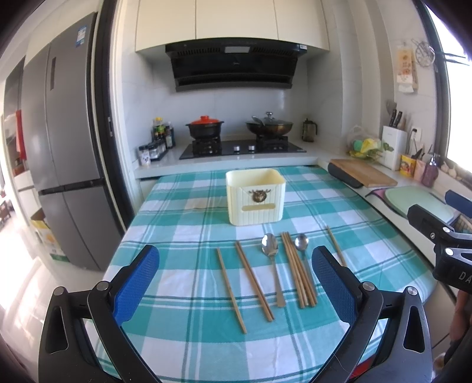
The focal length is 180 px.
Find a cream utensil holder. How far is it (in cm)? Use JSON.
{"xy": [256, 192], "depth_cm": 47.4}
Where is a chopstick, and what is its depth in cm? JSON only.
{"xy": [223, 270], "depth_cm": 37.6}
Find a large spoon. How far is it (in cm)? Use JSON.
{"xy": [269, 242], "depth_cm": 42.8}
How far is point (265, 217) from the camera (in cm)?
51.6
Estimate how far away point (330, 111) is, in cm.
103.9
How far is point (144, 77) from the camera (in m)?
0.935
